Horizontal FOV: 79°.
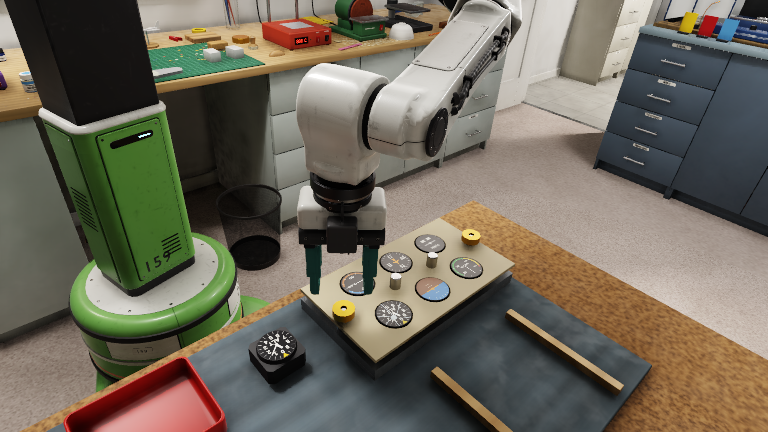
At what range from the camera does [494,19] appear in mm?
520

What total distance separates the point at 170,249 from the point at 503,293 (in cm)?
82.0

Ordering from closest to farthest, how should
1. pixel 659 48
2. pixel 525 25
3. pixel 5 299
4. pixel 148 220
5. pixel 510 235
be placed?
pixel 510 235, pixel 148 220, pixel 5 299, pixel 659 48, pixel 525 25

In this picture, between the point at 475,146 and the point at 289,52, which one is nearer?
the point at 289,52

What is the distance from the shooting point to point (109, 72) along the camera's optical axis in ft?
2.896

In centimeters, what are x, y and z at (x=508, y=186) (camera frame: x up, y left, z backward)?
(17.1, -72.3, -269.9)

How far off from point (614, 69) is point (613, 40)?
0.383m

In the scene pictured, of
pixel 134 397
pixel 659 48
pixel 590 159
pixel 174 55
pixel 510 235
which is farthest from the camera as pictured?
pixel 590 159

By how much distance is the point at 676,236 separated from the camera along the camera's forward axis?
7.774 feet

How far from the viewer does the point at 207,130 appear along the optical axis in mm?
2381

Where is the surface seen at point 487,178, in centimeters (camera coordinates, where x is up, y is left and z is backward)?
(22.3, -61.6, -276.4)

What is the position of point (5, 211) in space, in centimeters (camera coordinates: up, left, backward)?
(1.3, 111.5, -136.8)

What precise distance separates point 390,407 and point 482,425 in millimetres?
108

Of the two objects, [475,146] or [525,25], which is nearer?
[475,146]

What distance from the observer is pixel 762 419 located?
57.4 cm

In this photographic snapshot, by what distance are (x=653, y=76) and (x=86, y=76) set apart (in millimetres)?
2638

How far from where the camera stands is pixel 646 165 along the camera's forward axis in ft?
8.811

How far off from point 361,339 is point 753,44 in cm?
260.0

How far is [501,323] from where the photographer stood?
669 millimetres

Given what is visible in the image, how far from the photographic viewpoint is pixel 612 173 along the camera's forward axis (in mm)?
2910

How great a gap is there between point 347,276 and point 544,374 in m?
0.294

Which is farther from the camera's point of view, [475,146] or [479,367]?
[475,146]

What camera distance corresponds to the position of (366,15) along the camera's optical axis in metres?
2.129
